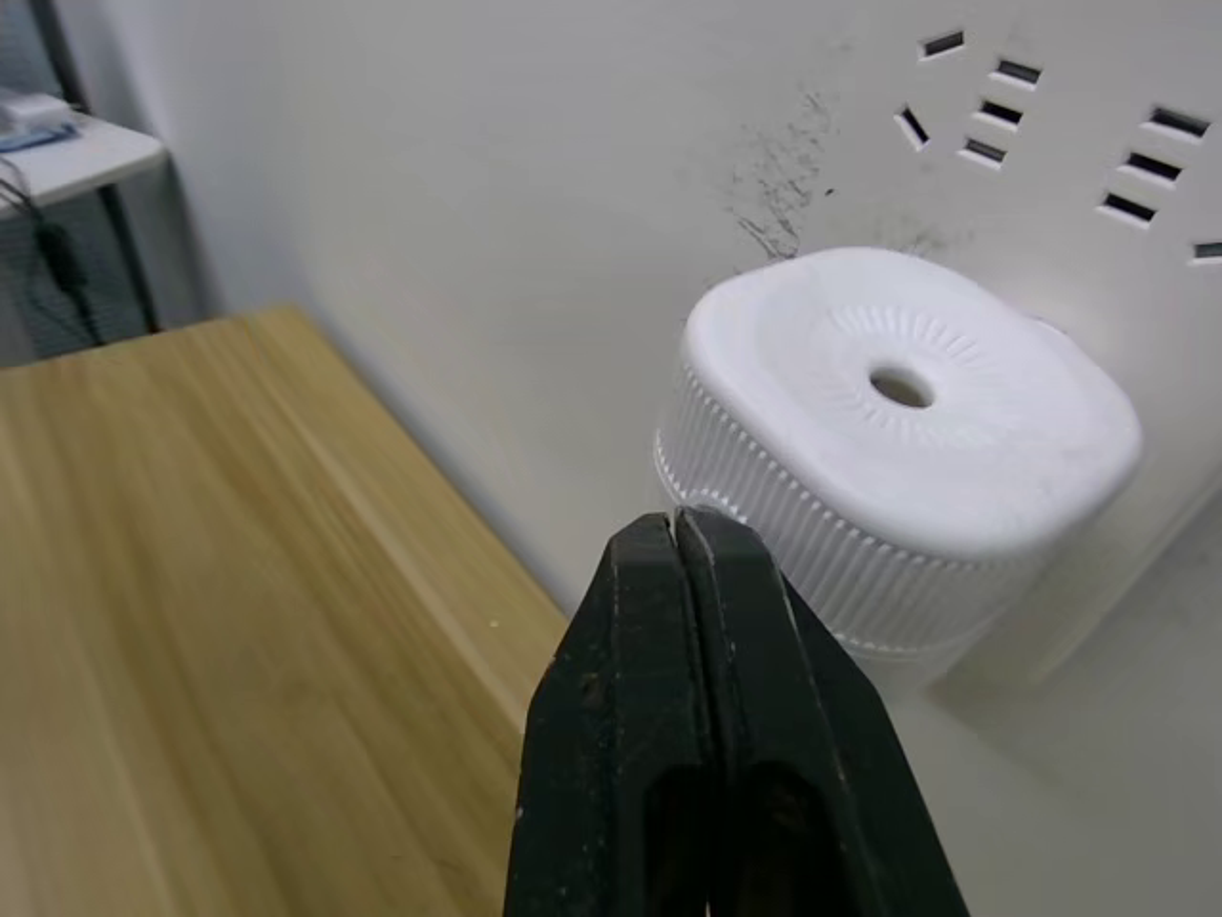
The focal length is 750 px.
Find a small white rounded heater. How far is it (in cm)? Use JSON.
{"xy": [909, 438], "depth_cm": 9.4}
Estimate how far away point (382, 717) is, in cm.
32.4
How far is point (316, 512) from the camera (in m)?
0.401
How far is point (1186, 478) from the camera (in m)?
0.115
